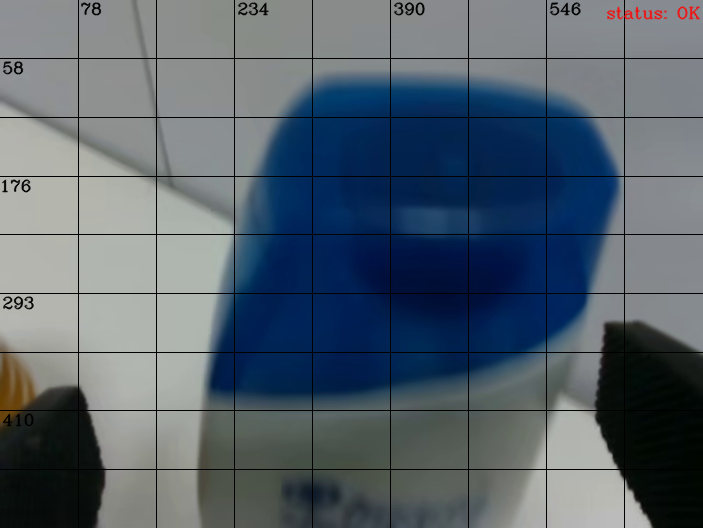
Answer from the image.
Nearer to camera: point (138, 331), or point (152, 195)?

Point (138, 331)

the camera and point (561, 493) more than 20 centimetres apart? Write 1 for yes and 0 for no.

1

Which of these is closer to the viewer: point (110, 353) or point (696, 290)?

Point (696, 290)

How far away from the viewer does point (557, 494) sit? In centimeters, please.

23.7 centimetres

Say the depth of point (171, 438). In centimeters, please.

24.9 centimetres

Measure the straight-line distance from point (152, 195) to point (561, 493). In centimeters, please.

25.0 centimetres

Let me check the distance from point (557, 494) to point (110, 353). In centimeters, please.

18.4 centimetres

